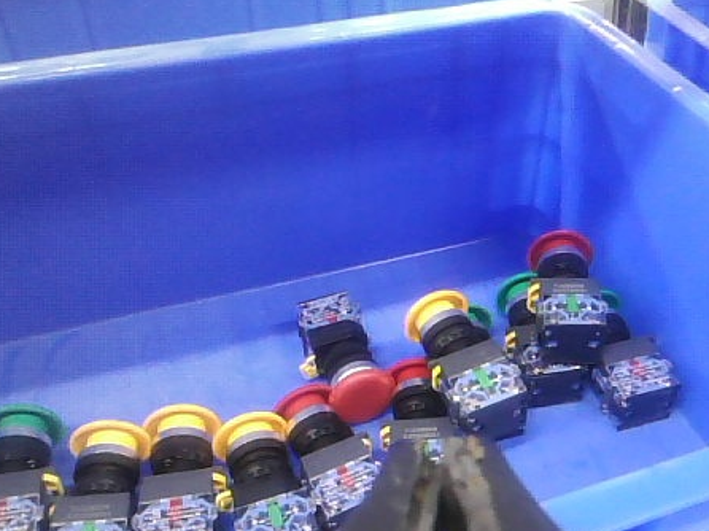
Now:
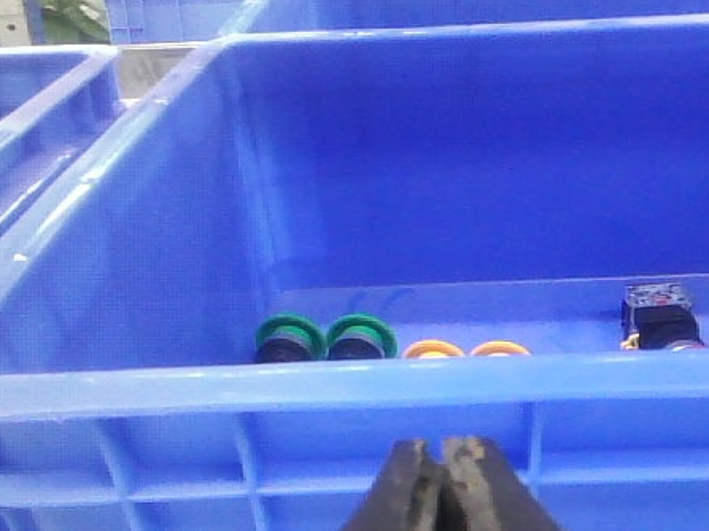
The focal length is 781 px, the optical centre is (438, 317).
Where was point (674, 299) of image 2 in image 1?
[343, 313]
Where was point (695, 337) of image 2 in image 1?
[367, 355]
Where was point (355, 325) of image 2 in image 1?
[12, 414]
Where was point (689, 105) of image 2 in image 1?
[325, 120]
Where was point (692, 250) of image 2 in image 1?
[357, 244]
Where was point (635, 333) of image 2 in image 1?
[311, 354]
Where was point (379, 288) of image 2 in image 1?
[37, 338]
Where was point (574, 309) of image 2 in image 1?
[253, 326]
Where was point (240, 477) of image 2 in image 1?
out of view
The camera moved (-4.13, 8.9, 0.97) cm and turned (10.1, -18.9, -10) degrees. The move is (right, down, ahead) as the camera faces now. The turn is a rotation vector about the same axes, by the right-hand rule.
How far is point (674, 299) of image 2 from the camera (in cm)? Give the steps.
Same point in image 1: (343, 313)
Lens distortion: small
Without the rotation = (343, 313) rotated by (-10.1, 18.9, 10) degrees = (593, 460)
Disparity in y = 460 - 299 = 161 px
Pixels from centre = 460 - 317 = 143 px
Depth = (focal length * move down - pixels from centre * move ahead) / disparity = (781 * 8.9 - 143 * 0.97) / 161 = (6950.9 - 138.71) / 161 = 6812.19 / 161 = 42.3 cm
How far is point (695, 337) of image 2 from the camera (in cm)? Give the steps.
Same point in image 1: (367, 355)
Lens distortion: small
Without the rotation = (367, 355) rotated by (-10.1, 18.9, 10) degrees = (611, 508)
Disparity in y = 508 - 337 = 171 px
Pixels from centre = 508 - 317 = 191 px
Depth = (focal length * move down - pixels from centre * move ahead) / disparity = (781 * 8.9 - 191 * 0.97) / 171 = (6950.9 - 185.27) / 171 = 6765.63 / 171 = 39.6 cm
